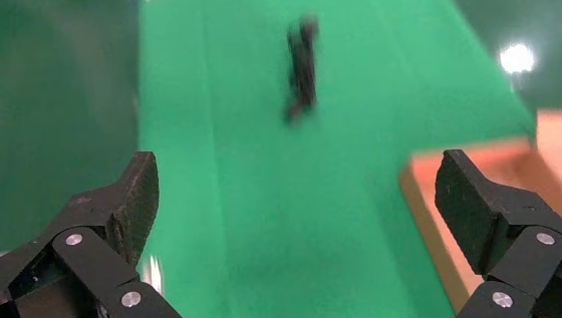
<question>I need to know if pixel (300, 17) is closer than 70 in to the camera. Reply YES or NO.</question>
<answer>YES</answer>
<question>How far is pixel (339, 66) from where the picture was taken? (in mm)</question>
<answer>705 mm or so.</answer>
